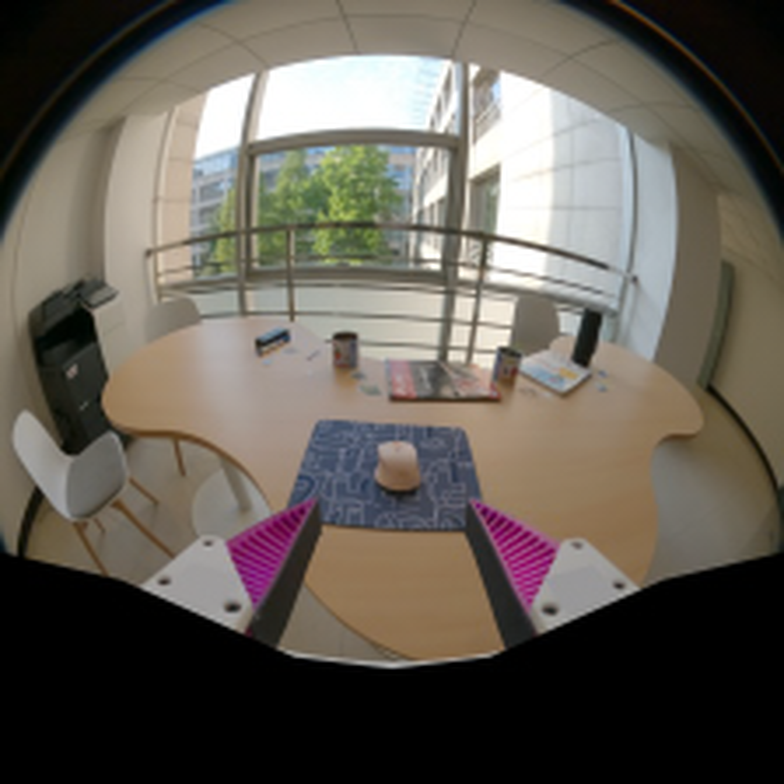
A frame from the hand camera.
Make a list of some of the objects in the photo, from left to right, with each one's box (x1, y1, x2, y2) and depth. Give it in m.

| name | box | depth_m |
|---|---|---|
| white chair | [147, 298, 200, 476] | 1.325 |
| blue patterned mouse pad | [287, 420, 480, 532] | 0.536 |
| mug | [332, 332, 360, 368] | 0.791 |
| beige computer mouse | [374, 441, 420, 490] | 0.465 |
| magazine | [385, 360, 500, 402] | 0.780 |
| mug | [494, 346, 522, 382] | 0.782 |
| white chair | [511, 294, 560, 354] | 1.652 |
| magazine | [518, 350, 592, 396] | 0.872 |

